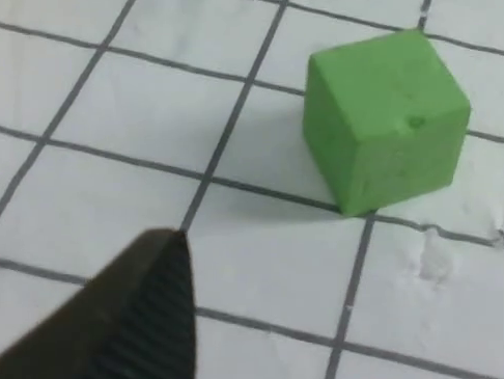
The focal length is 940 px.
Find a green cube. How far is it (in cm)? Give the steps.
Pixel: (383, 102)
Opposite edges: (361, 41), (411, 196)
Span in the image = √((411 - 361)² + (196 - 41)²) = 163 px
Physical span ≈ 4.6 cm
Distance from the camera = focal length · physical span / span in the image = 940 · 4.6 / 163 = 26.5 cm
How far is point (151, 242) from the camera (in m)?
0.11
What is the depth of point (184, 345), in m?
0.11
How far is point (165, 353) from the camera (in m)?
0.10
